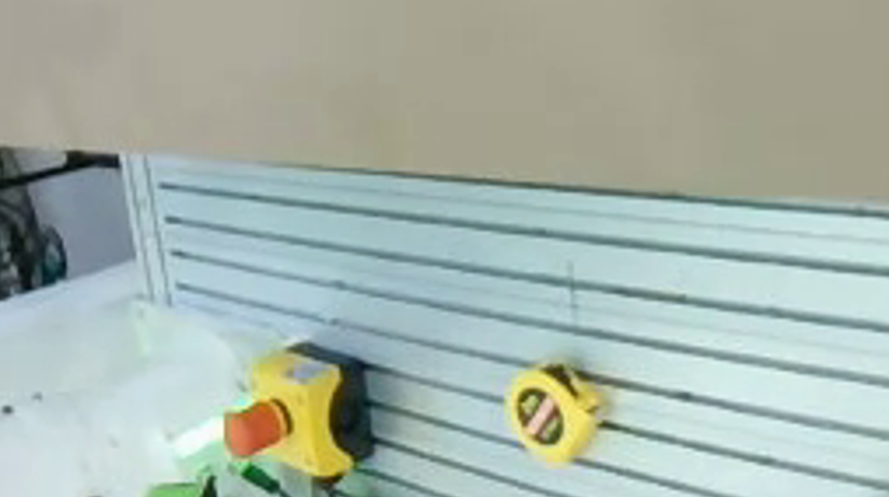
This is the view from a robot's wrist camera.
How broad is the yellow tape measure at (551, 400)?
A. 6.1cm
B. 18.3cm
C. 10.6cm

A.

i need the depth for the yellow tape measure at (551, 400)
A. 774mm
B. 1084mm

A.

